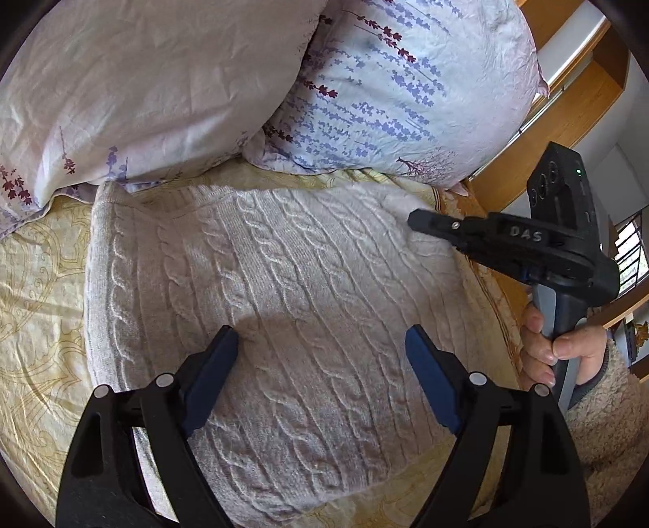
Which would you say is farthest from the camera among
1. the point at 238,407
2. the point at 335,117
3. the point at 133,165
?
the point at 335,117

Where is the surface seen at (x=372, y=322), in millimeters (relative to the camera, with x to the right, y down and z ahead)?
(29, 33, 141)

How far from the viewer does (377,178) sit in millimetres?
323

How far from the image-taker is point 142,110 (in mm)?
96

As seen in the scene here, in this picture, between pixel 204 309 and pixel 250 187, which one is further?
pixel 250 187

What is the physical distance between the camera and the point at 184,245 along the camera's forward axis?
12.6 cm

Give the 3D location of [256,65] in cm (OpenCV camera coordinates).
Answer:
(-4.5, -13.8, 12.7)

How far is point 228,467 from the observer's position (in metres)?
0.07

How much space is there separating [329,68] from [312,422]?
0.26 m

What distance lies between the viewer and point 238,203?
0.541 feet

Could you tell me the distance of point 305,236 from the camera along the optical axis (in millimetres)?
164

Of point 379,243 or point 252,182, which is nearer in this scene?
point 379,243

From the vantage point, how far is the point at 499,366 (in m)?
0.26

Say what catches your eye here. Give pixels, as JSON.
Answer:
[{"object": "wooden headboard", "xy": [568, 122]}, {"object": "cream cable-knit sweater", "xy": [284, 309]}, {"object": "yellow patterned bedsheet", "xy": [37, 284]}]

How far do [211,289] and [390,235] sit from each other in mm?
137

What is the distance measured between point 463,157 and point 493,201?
1.33m

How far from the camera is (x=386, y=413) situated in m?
0.12

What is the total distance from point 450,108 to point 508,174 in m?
1.43
